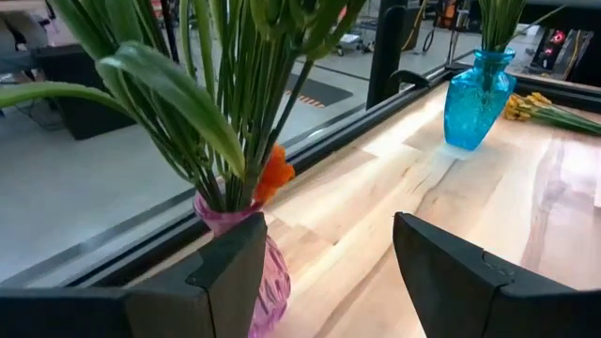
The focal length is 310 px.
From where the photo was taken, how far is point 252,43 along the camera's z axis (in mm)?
111

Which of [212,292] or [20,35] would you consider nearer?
[212,292]

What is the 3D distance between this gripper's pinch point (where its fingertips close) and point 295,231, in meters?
0.181

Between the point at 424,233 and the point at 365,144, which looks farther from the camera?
the point at 365,144

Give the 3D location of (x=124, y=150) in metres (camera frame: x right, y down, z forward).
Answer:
(-1.224, -0.144, 2.069)

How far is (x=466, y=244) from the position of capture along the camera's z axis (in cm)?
7.8

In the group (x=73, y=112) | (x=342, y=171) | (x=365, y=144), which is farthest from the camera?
(x=73, y=112)

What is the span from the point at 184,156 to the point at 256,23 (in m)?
0.060

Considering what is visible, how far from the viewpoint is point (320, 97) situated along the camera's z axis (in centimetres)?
287.0

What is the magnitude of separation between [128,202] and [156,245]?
5.301 ft

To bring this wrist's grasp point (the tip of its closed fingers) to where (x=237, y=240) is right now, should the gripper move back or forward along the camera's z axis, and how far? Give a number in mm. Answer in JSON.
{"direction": "back", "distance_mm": 28}

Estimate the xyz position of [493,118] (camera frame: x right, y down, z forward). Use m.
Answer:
(0.248, -0.069, 0.393)

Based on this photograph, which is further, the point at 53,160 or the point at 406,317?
the point at 53,160

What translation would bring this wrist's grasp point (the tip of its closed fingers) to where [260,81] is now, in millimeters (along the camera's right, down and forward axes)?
(-26, -54, 7)

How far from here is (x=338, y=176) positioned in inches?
14.15

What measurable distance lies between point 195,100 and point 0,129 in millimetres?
3154

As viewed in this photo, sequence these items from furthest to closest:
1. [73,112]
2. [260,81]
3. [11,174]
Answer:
1. [73,112]
2. [11,174]
3. [260,81]

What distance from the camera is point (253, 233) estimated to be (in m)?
0.088

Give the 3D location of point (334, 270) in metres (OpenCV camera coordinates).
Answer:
(0.026, 0.082, 0.251)

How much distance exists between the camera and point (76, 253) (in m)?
1.347

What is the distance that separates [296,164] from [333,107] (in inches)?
94.47

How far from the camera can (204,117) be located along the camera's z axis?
9.9 centimetres

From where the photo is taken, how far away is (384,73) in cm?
154.5

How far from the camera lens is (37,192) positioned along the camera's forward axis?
1.699m

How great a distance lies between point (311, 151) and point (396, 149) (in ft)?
0.406

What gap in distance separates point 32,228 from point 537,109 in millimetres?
2004

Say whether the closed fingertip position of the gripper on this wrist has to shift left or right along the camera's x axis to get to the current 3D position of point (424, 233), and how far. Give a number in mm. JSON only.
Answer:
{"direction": "right", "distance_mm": 24}
